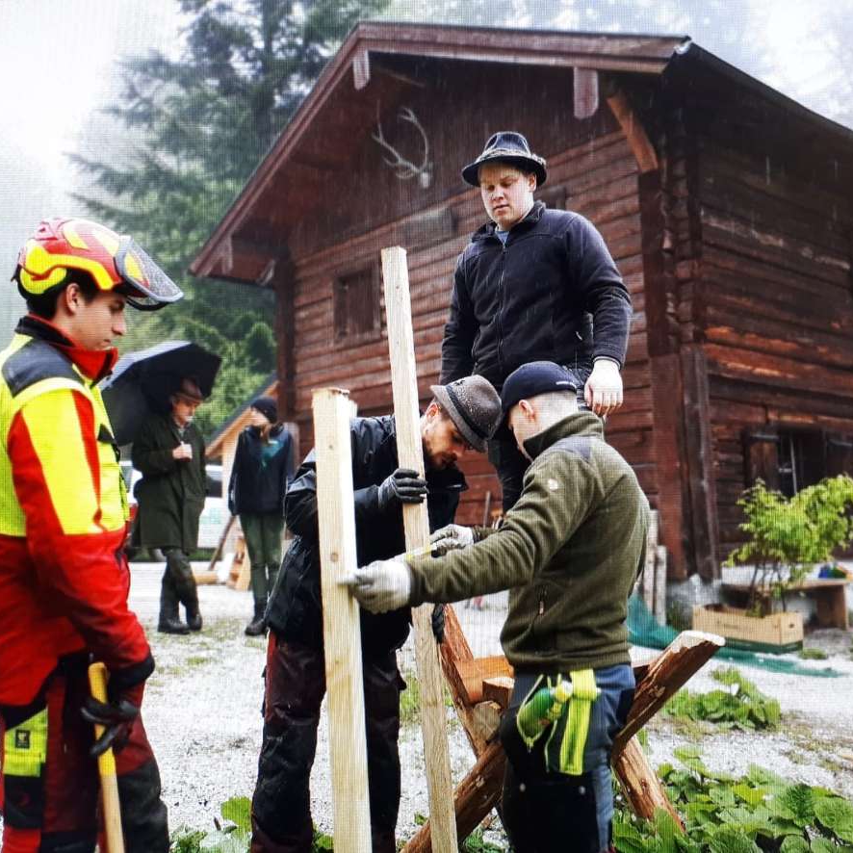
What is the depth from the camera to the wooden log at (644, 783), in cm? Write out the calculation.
Edges: (633, 737), (682, 829)
Actual size across the line of sight ~ 37.7 cm
Size in the image = sqrt((682 - 633)**2 + (829 - 737)**2) = 104 px
Focal length ~ 810 px
Distance from the camera = focal length * actual size / size in the image = 810 * 37.7 / 104 = 293.6 cm
